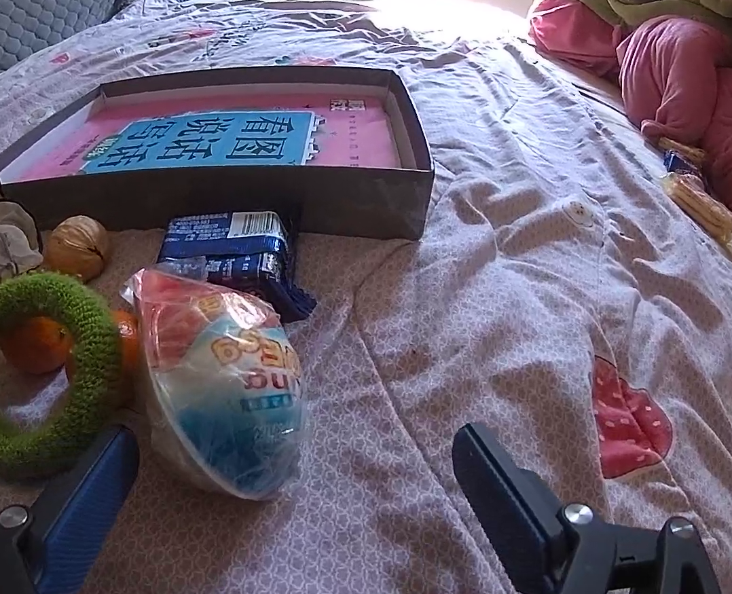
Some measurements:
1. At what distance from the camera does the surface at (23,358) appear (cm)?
12.7 cm
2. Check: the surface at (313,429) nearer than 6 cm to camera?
No
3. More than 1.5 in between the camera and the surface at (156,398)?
Yes
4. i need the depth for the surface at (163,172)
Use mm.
179 mm
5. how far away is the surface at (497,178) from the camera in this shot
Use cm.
27.8 cm
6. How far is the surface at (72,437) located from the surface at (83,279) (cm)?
10.0 cm
